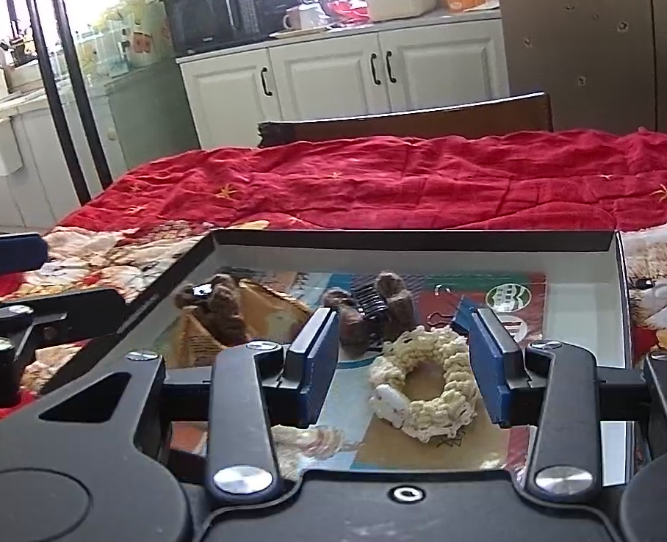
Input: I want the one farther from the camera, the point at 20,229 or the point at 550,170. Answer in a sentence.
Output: Between the point at 550,170 and the point at 20,229, the one that lies farther from the camera is the point at 20,229.
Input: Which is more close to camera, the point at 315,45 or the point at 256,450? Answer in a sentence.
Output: Of the point at 315,45 and the point at 256,450, the camera is closer to the point at 256,450.
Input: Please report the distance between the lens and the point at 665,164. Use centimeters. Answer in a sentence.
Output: The camera is separated from the point at 665,164 by 44.7 centimeters.
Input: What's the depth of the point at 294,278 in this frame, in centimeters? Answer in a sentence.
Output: The z-distance from the camera to the point at 294,278 is 41.7 centimeters.
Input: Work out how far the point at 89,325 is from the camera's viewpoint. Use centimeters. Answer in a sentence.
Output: In this image, the depth of the point at 89,325 is roughly 19.3 centimeters.
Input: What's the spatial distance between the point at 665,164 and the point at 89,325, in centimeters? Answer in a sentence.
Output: The distance separating the point at 665,164 and the point at 89,325 is roughly 49.5 centimeters.
